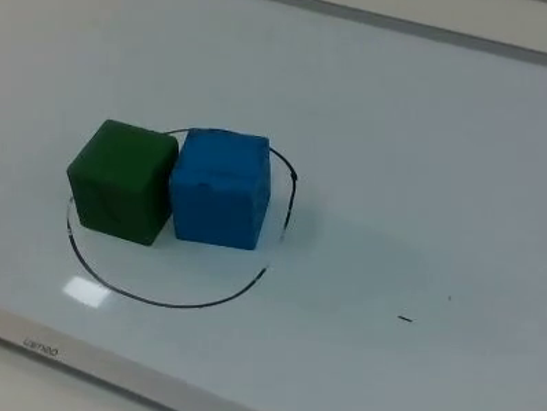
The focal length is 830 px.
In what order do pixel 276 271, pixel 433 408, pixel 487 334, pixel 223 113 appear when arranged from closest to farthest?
pixel 433 408 < pixel 487 334 < pixel 276 271 < pixel 223 113

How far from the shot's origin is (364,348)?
456 mm

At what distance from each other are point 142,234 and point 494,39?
1.115 ft

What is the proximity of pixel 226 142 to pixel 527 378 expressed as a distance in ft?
0.704

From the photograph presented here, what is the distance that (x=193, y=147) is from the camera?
49.6 cm

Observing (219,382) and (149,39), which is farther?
(149,39)

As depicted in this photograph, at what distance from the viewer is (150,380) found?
44.2cm

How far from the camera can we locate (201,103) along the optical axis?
61.4 centimetres

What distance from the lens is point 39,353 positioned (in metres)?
0.456

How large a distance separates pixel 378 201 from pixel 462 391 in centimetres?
14.7

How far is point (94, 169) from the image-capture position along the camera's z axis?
48.7 cm

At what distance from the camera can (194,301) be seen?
481 millimetres

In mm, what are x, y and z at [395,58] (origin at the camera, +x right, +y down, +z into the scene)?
(92, -111, 652)

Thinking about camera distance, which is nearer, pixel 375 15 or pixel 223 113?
pixel 223 113

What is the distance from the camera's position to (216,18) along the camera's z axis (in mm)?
693

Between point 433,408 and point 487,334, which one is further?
point 487,334

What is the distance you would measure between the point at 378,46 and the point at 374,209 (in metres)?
0.179

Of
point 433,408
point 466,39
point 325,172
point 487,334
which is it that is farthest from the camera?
point 466,39

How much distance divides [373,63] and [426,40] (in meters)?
0.053

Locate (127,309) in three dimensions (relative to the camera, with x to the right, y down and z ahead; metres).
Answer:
(-0.084, 0.060, 0.477)

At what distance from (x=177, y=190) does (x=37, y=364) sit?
4.93 inches

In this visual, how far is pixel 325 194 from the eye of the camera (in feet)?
1.789

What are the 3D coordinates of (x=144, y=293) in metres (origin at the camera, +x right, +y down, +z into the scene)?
(-0.075, 0.051, 0.486)
